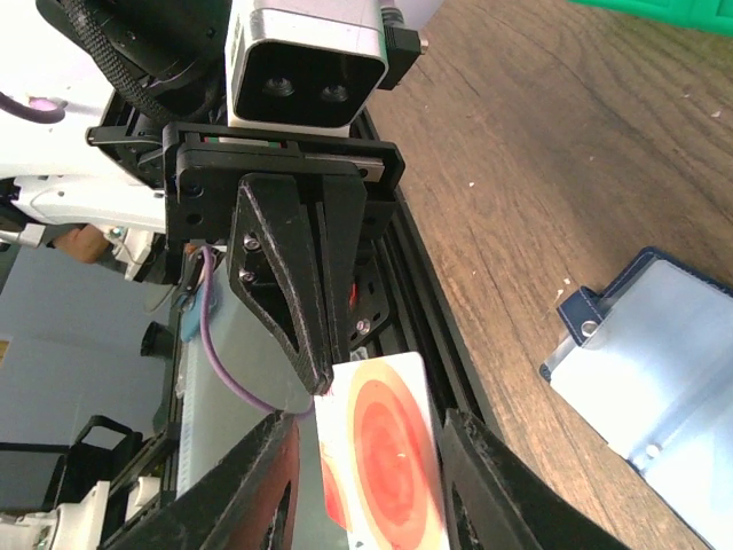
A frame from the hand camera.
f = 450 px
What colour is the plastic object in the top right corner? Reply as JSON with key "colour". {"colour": "green"}
Let me know the depth of point (189,289). Roughly is fine. Tell me briefly. 84 centimetres from the camera.
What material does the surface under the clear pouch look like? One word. Wood
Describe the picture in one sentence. A black robotic gripper holds a white card-like item with a red-orange oval design, beside a brown wood-look surface with a clear, navy-trimmed pouch on it.
what is distance of point (506,268) to the camera
Roughly is fine. Answer in a sentence. It's about 34 centimetres away.
